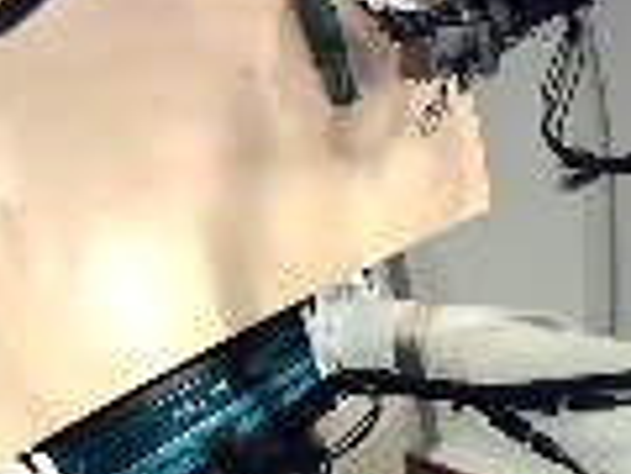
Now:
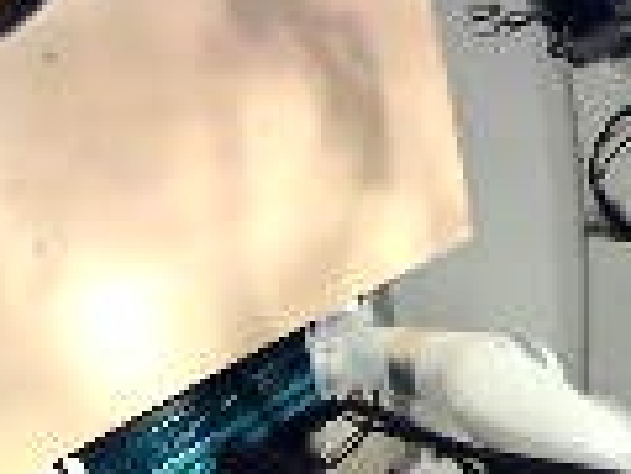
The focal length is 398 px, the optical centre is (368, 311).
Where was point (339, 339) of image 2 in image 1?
[339, 318]
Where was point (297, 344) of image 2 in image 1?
[294, 323]
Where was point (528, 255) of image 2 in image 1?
[551, 237]
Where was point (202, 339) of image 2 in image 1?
[190, 319]
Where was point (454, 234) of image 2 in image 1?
[464, 208]
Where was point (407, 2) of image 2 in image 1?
out of view
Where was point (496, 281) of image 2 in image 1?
[519, 265]
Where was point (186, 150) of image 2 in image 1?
[165, 115]
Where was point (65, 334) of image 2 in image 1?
[32, 315]
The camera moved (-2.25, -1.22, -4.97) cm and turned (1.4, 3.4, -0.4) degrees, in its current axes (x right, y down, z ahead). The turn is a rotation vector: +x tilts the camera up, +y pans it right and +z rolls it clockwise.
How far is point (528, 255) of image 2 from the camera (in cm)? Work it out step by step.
Match in image 1: (551, 237)
Lens distortion: too large to triangulate
Depth by eye ≈ 122.9 cm
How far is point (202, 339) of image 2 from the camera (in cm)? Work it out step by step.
Match in image 1: (190, 319)
Lens distortion: too large to triangulate
Depth by eye ≈ 39.7 cm
